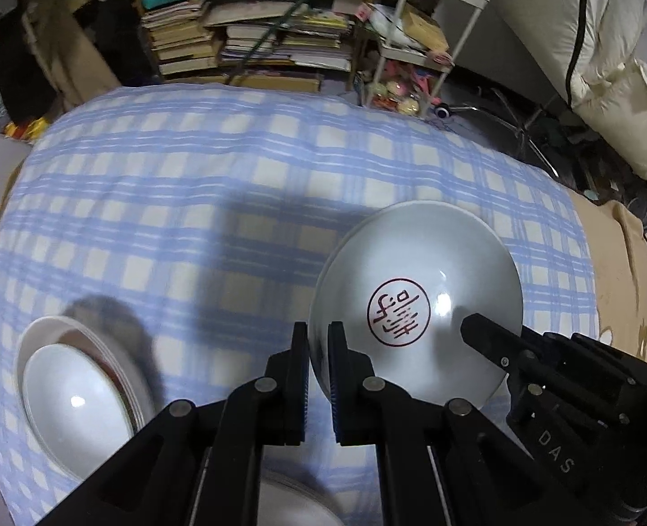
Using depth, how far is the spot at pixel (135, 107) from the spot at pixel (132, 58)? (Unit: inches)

Estimated: 28.7 inches.

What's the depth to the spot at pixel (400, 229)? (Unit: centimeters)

It's 13.9 centimeters away.

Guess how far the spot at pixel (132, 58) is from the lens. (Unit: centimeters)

Roughly 57.5 centimeters.

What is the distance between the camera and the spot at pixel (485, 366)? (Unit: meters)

Around 0.130 meters.

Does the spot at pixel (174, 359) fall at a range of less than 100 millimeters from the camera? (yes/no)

no

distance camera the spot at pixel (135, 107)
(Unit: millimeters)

About 244 millimeters from the camera.

